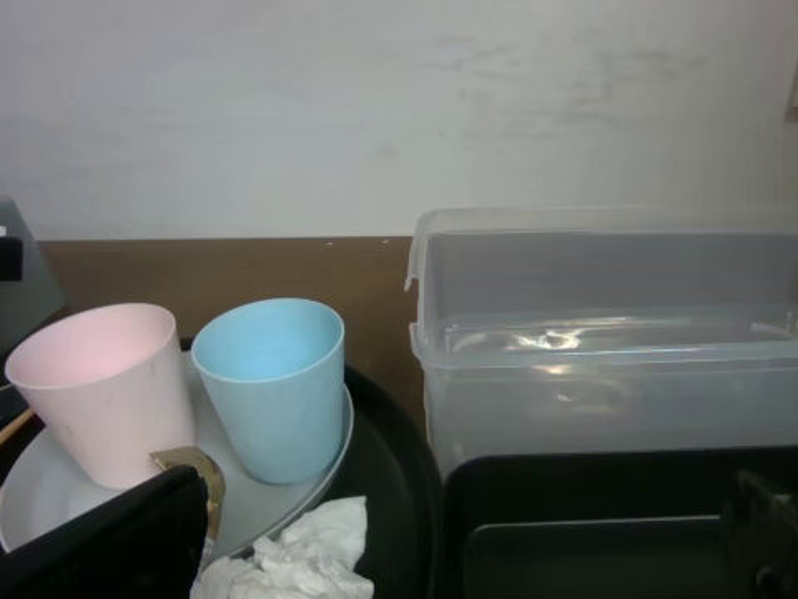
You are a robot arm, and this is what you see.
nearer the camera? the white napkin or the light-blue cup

white napkin

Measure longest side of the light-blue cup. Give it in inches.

4.0

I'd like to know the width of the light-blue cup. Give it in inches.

2.6

